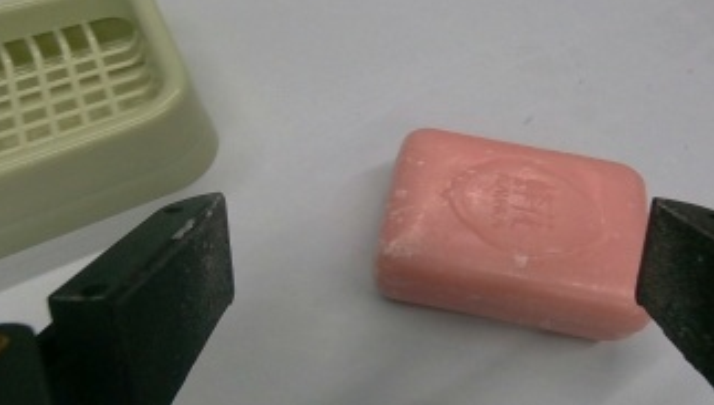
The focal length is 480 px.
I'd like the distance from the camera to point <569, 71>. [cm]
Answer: 20.5
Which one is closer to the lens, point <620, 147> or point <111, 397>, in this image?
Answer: point <111, 397>
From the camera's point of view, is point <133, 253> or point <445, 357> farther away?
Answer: point <445, 357>
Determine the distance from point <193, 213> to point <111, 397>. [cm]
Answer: 3.1
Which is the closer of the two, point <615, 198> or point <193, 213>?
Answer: point <193, 213>
